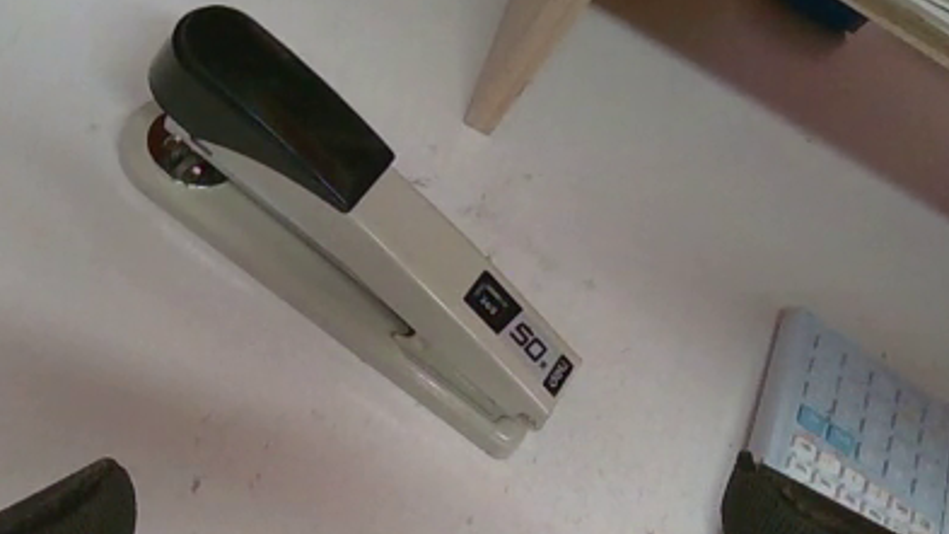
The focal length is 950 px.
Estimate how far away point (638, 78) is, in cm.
38.4
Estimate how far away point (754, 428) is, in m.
0.330
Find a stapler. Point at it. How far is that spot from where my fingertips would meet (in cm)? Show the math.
Where the fingertips would meet: at (426, 481), depth ≈ 14.9 cm
Stapler: at (247, 148), depth ≈ 24.8 cm
Ahead = object depth - fingertip depth = 24.8 - 14.9 = 9.9 cm
Right of the fingertips ≈ -4.8 cm
Down from the fingertips ≈ -7.5 cm
Straight-line distance = √(ahead² + right² + down²) = √(9.9² + (-4.8)² + (-7.5)²) = 13.3 cm
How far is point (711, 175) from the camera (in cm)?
37.9
